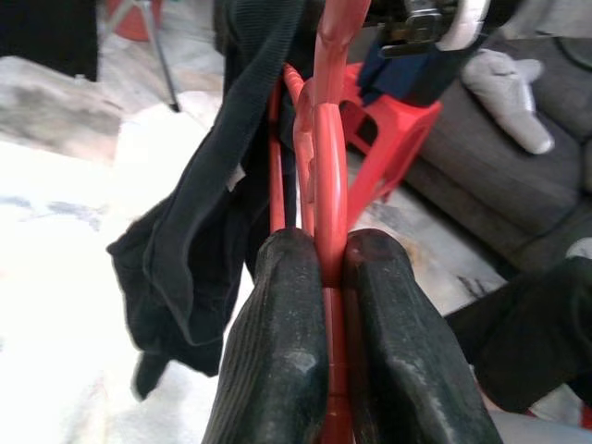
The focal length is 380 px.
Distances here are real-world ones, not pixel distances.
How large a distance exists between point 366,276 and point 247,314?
0.023 metres

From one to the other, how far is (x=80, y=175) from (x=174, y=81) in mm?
546

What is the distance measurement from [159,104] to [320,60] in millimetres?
1229

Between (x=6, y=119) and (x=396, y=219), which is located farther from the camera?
(x=396, y=219)

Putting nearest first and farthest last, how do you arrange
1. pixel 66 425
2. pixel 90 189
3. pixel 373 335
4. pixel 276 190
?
1. pixel 373 335
2. pixel 276 190
3. pixel 66 425
4. pixel 90 189

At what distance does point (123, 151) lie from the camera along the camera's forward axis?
101.1 centimetres

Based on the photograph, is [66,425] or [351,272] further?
[66,425]

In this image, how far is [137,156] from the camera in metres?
1.020

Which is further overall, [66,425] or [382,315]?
[66,425]

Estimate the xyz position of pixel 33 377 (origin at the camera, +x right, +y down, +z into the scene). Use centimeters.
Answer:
(-46.5, 27.5, 64.5)

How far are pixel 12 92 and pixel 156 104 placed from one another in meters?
0.370

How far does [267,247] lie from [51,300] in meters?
0.824

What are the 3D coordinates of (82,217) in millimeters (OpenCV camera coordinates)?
(-503, -6, 856)

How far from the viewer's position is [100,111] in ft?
3.505

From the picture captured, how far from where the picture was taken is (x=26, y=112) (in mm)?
968

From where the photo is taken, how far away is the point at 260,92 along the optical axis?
14.7cm

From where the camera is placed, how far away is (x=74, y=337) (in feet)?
2.319

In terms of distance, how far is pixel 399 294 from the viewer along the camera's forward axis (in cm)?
6.5

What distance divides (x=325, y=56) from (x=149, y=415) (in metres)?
0.758

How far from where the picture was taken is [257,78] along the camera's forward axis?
145 millimetres

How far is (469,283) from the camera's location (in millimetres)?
1283

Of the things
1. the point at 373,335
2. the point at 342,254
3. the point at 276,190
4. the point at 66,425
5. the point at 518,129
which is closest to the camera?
the point at 373,335

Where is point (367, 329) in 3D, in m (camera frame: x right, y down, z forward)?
(0.011, 0.018, 0.062)
